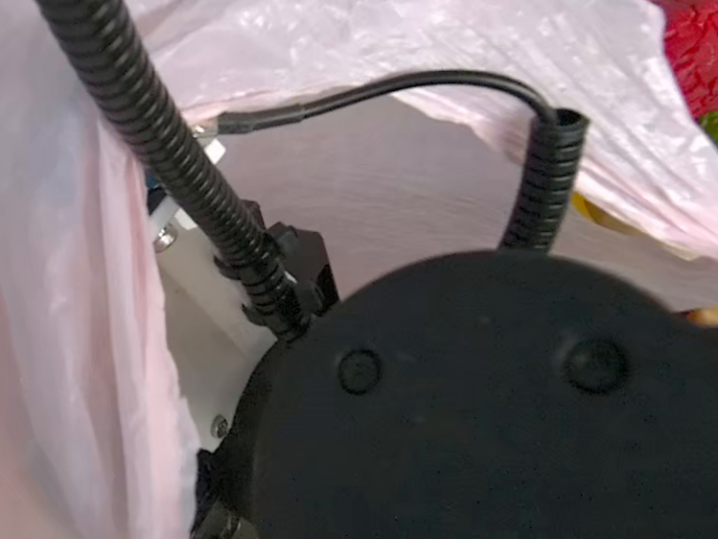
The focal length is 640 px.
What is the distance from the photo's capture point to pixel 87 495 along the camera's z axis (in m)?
0.090

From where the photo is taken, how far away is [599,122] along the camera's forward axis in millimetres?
164

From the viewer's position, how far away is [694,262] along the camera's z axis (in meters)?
0.191

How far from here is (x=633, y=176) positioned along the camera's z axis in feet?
0.550

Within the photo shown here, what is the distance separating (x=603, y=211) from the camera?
0.188m

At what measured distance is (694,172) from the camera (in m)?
0.172
